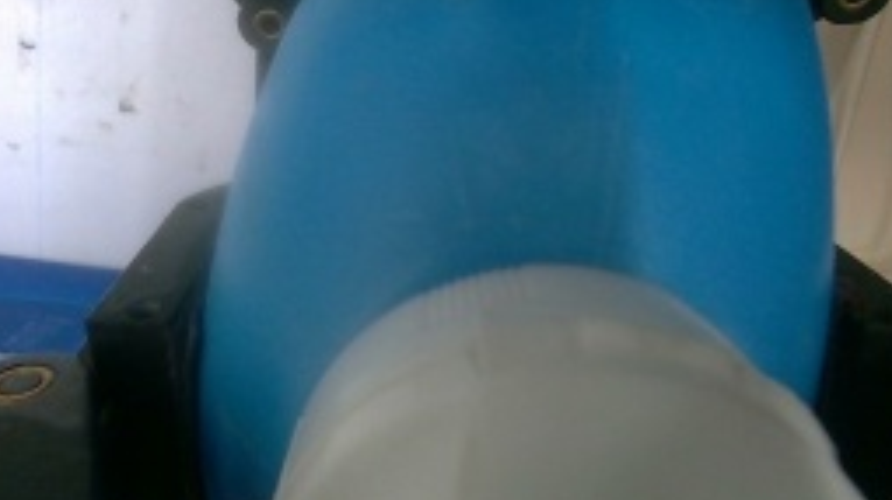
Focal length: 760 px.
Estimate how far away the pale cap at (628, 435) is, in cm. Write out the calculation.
True size: about 3.9 cm
Endpoints: (295, 435), (823, 435)
Size in pixels = 823 - 295 = 528 px
Distance from the camera = focal length * true size / size in pixels = 760 * 3.9 / 528 = 5.6 cm
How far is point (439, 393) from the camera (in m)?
0.055
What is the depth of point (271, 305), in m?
0.075
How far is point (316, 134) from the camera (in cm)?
7.6
